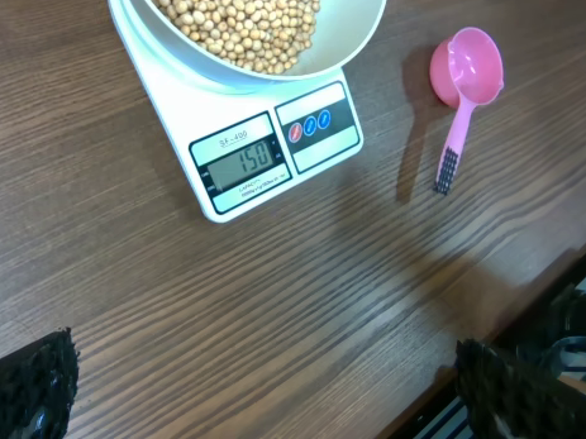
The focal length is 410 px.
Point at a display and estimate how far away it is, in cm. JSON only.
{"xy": [248, 161], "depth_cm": 30.1}
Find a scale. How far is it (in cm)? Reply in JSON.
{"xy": [257, 137], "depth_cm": 30.2}
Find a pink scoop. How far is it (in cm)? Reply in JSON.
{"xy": [466, 63], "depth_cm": 40.8}
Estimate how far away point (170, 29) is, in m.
0.20
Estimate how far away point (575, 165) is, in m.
0.50
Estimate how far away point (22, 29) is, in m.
0.26
